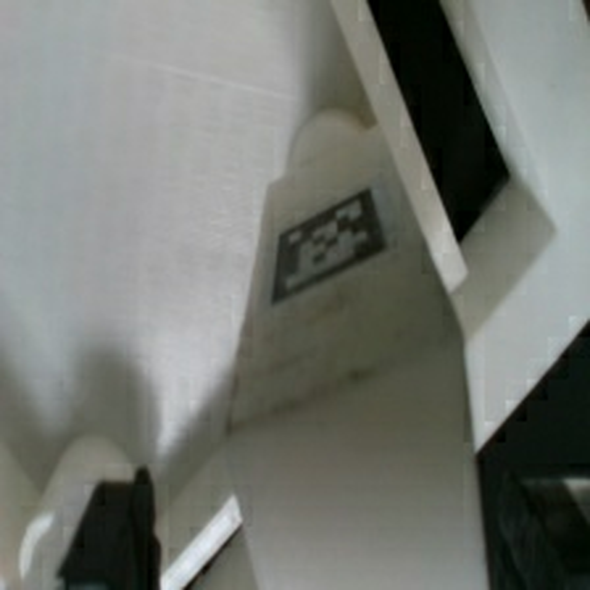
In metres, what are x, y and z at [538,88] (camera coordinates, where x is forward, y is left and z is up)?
(0.103, -0.059, 0.028)

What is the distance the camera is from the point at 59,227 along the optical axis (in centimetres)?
14.1

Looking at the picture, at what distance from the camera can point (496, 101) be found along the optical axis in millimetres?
107

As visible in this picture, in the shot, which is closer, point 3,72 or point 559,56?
point 559,56

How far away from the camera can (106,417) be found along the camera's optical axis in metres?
0.15

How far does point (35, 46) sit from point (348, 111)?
0.10 m

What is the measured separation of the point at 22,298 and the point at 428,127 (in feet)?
0.46

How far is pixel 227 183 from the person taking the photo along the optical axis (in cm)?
13.8

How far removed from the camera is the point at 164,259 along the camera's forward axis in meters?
0.14

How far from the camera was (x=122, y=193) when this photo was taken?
139 millimetres

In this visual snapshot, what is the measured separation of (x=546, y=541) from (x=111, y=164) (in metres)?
0.13

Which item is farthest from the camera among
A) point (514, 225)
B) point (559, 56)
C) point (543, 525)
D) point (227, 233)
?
point (227, 233)

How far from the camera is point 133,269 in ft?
0.48

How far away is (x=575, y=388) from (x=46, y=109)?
190 millimetres

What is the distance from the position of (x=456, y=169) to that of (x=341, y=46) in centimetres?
4.3

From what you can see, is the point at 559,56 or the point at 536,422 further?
the point at 536,422

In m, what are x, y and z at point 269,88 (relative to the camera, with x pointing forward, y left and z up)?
(0.130, 0.009, 0.036)

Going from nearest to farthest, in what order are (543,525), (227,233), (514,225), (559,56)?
1. (543,525)
2. (559,56)
3. (514,225)
4. (227,233)

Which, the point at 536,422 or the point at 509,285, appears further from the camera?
the point at 536,422

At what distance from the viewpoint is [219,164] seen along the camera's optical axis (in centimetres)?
13.6

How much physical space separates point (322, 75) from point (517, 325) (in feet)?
0.23

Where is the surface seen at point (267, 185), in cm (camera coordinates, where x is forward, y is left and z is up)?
(13.7, 1.1, 2.0)

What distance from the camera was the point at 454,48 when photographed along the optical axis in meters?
0.12
